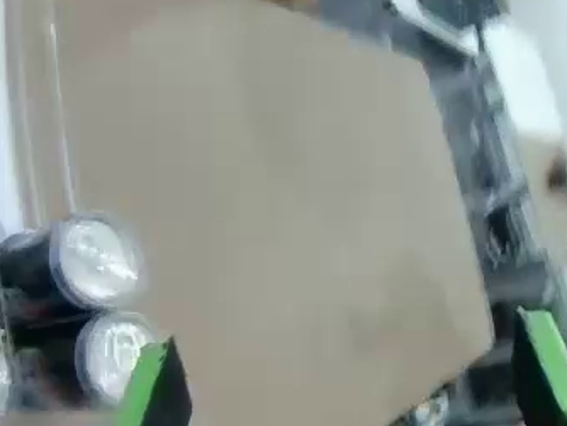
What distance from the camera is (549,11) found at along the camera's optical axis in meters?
3.974

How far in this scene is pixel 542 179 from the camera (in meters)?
2.589

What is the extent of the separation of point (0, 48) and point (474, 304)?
37.85 inches

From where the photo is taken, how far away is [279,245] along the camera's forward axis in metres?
0.715

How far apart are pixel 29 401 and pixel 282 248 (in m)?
0.400

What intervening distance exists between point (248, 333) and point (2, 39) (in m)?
0.374

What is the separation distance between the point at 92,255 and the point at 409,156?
0.826 meters

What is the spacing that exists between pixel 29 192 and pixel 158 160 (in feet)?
0.510

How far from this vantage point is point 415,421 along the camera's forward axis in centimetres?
107.6

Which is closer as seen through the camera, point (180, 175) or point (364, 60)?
point (180, 175)

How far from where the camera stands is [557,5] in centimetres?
393.4

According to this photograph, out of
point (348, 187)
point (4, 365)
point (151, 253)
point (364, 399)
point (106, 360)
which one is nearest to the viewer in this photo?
point (4, 365)

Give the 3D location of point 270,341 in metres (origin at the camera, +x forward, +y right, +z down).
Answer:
(0.657, -0.015, 0.140)

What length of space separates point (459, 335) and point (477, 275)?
18.2 cm

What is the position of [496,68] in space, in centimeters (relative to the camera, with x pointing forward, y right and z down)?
(247.8, 91.5, -61.8)

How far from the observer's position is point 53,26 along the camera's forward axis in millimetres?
524

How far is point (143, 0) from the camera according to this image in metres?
0.628

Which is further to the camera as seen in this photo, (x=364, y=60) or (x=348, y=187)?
(x=364, y=60)

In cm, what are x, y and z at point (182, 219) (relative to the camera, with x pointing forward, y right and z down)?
(59.9, -10.0, 0.7)

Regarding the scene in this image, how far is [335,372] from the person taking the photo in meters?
0.732

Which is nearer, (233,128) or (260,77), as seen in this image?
(233,128)

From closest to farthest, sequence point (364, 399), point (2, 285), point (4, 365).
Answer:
point (4, 365), point (2, 285), point (364, 399)

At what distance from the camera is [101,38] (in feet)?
1.862
